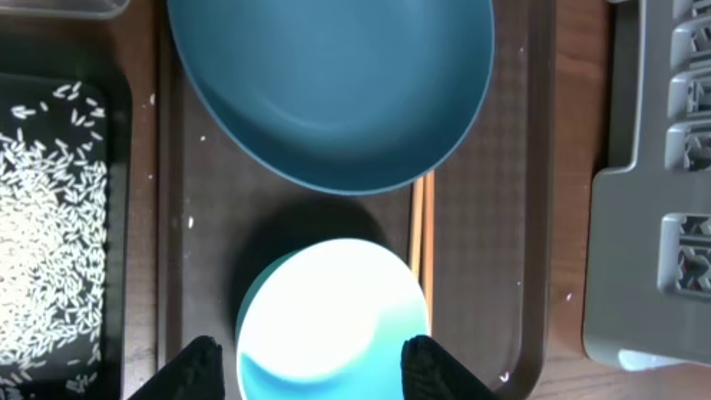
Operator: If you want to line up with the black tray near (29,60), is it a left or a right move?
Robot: In the photo, the black tray near (29,60) is found to the left of the gripper.
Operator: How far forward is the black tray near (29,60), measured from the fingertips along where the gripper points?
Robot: Only counting the approach direction, the black tray near (29,60) is forward of the fingertip plane by 6.5 in.
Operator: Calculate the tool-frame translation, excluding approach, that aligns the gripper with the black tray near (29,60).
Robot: The alignment correction needed for the black tray near (29,60) in gripper coordinates is 5.5 in left and 1.2 in up.
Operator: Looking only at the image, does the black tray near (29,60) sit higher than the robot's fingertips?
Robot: Yes.
